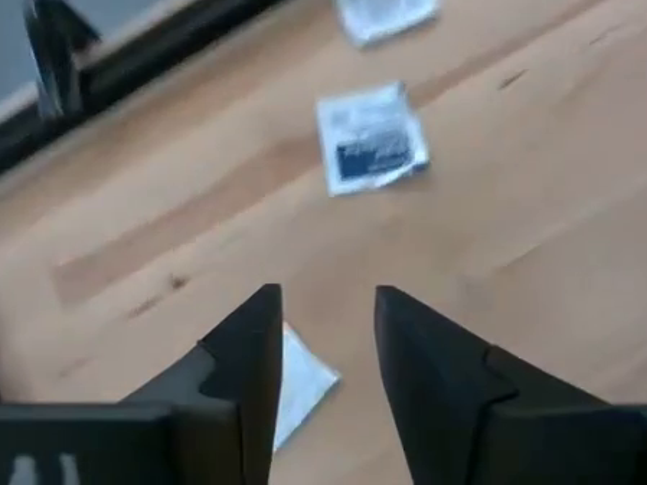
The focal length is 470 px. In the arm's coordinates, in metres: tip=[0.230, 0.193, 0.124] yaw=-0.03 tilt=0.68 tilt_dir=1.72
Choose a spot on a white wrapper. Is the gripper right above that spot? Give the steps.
White wrapper: pixel (301, 386)
Going straight down, the gripper lands at: (351, 347)
Gap right in the image ≈ -0.024 m
Gap up in the image ≈ -0.018 m
Image right, in the arm's axes = (cos(yaw), sin(yaw)) = (cos(-0.03), sin(-0.03)) = (1.000, -0.030)
Image up, in the arm's axes = (-sin(yaw), cos(yaw)) = (0.030, 1.000)
Move = gap right × image right + gap up × image up = -0.024 × (1.000, -0.030) + (-0.018) × (0.030, 1.000) = (-0.025, -0.017) m
Target = tip + move = (0.230, 0.193) + (-0.025, -0.017) = (0.205, 0.176) m
Length of the move = √((-0.025)² + (-0.017)²) = 0.030 m
Lined up (within 0.02 m)? 0.030 ≥ 0.02, so no
